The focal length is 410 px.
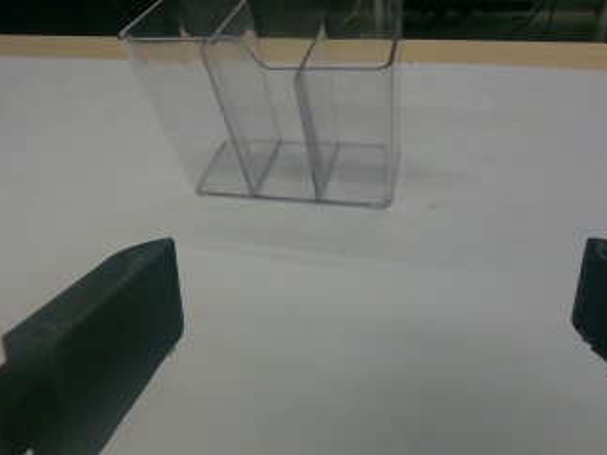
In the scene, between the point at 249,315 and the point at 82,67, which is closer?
the point at 249,315

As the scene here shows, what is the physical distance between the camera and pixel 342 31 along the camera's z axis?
0.809ft

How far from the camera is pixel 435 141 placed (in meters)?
0.27

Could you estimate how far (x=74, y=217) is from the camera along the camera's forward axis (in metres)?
0.28

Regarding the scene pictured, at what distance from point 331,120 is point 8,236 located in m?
0.22

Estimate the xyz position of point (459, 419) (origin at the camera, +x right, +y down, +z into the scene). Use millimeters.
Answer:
(61, 75, 156)

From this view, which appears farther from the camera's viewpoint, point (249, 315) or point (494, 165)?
point (494, 165)

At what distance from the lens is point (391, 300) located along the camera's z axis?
0.645 feet

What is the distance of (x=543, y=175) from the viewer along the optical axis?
234mm

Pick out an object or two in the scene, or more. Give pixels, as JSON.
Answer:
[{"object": "clear compartment organizer", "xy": [291, 114]}]

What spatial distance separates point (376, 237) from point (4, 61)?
49.4 cm

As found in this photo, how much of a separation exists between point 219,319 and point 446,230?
0.419 ft

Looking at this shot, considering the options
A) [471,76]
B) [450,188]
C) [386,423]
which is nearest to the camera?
[386,423]

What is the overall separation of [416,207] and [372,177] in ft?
0.11

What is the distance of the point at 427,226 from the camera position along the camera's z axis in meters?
0.22

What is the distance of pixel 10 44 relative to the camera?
58.7 centimetres

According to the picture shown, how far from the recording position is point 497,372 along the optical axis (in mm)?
165

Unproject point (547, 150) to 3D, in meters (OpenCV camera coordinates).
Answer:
(0.154, -0.049, 0.247)
